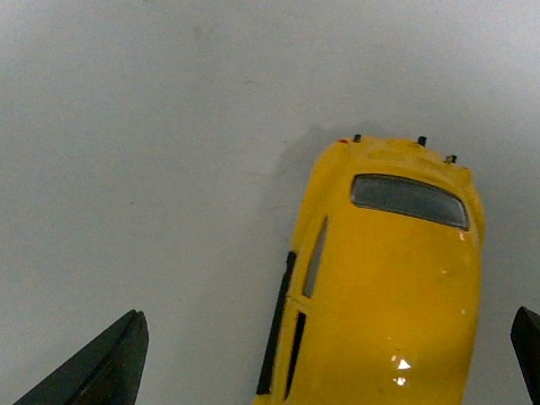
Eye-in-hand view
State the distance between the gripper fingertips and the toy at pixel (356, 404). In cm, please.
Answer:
2.2 centimetres
